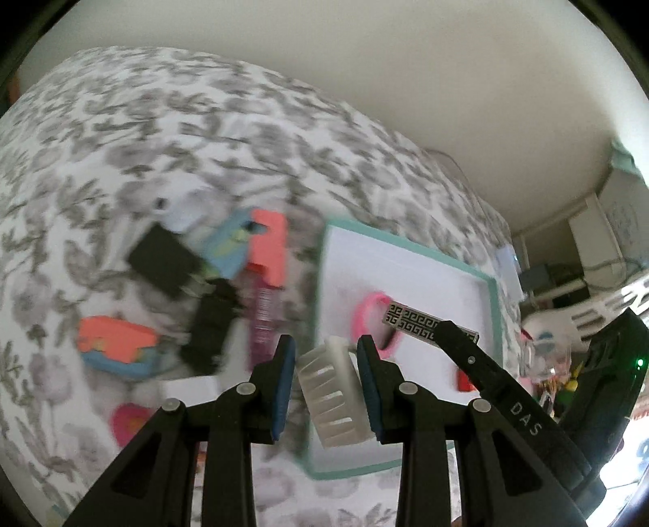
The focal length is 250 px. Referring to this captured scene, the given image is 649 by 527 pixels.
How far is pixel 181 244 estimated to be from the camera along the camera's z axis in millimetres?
168

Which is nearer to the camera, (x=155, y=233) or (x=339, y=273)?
(x=155, y=233)

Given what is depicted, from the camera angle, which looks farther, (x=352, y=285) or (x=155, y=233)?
(x=352, y=285)

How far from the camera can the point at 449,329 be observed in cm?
15.4

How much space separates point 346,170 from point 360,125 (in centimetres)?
12.9

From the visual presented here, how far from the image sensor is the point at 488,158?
1.335 ft

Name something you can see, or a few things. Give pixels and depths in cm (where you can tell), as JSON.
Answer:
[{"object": "blue-and-coral case", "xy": [243, 247], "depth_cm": 19.9}, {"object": "teal-rimmed white tray", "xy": [493, 308], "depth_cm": 31.8}, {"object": "pink toy", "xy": [130, 420]}, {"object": "floral cloth", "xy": [122, 134]}, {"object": "purple tube", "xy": [264, 316], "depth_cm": 19.4}, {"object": "black charger", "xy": [162, 260], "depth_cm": 15.8}]

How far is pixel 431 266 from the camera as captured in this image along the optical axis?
296 mm

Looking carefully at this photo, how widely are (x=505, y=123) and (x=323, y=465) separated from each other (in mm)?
617

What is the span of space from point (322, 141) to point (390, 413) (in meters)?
0.323

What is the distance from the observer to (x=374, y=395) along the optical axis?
81 mm

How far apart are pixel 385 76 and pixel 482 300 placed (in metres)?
0.419

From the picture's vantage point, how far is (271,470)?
0.162 meters

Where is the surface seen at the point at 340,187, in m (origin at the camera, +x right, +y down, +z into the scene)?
(0.020, -0.108, 0.283)

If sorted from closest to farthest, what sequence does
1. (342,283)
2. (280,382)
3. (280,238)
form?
(280,382) → (280,238) → (342,283)

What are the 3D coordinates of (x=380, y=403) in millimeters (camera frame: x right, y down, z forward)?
(19, 41, 74)

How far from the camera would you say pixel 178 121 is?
0.222 m

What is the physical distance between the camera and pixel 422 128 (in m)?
0.401
